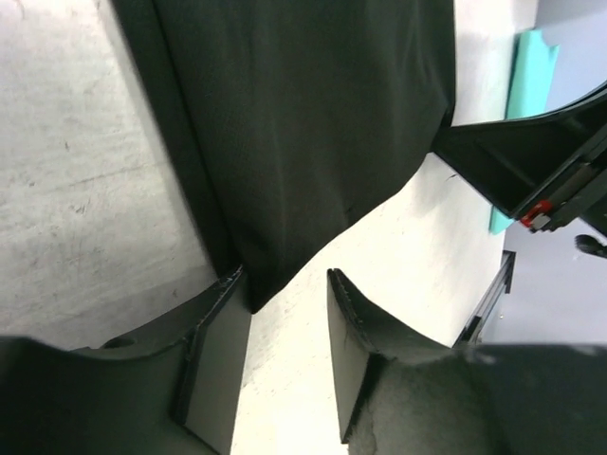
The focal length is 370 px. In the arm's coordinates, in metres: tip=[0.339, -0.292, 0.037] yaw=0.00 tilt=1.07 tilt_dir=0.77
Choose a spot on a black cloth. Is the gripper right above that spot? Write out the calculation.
Black cloth: at (319, 101)
Going straight down, the gripper lands at: (272, 270)
Gap right in the image ≈ 0.032 m
Gap up in the image ≈ 0.069 m
Image right, in the arm's axes = (cos(yaw), sin(yaw)) = (cos(0.00), sin(0.00)) = (1.000, 0.000)
Image up, in the arm's axes = (-sin(yaw), cos(yaw)) = (0.000, 1.000)
Move = gap right × image right + gap up × image up = 0.032 × (1.000, 0.000) + 0.069 × (0.000, 1.000) = (0.032, 0.069) m
Target = tip + move = (0.339, -0.292) + (0.032, 0.069) = (0.371, -0.223) m
Distance to move = √(0.032² + 0.069²) = 0.076 m
Lined up (within 0.02 m)? 0.076 ≥ 0.02, so no
